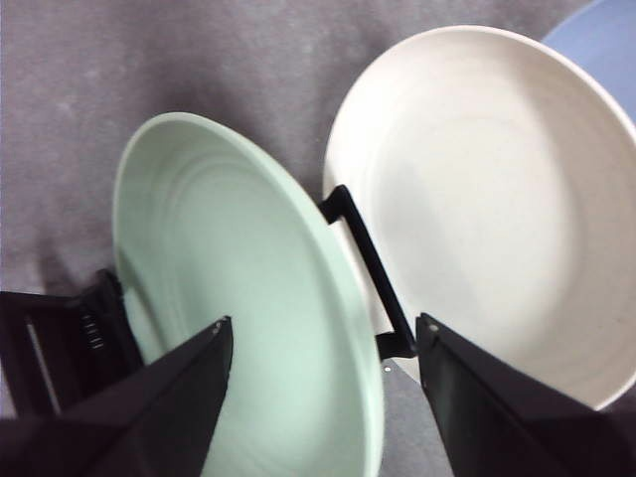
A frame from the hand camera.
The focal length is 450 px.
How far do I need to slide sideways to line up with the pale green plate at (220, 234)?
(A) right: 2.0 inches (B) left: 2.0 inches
B
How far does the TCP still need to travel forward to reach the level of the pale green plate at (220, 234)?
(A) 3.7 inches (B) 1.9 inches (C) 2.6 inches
A
